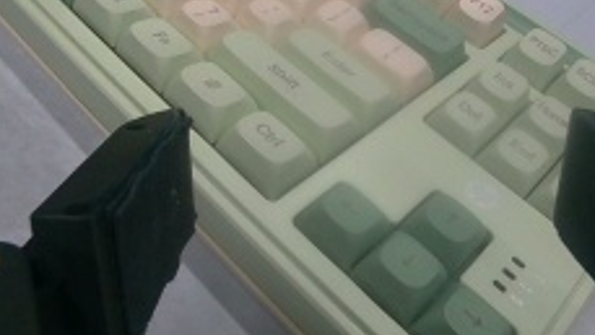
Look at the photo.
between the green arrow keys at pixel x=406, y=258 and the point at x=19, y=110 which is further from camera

The point at x=19, y=110.

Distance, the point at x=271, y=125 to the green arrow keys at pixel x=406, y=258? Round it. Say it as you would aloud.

Five centimetres.

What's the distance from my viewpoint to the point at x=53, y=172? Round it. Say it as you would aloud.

Sixteen centimetres.

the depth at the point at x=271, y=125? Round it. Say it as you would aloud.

Fifteen centimetres.

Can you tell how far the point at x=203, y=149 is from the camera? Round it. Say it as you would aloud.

Fifteen centimetres.

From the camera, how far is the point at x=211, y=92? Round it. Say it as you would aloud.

Fifteen centimetres.

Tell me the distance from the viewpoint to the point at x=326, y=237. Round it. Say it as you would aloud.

Fourteen centimetres.

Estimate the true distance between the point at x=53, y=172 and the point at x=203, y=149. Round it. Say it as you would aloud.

Five centimetres.

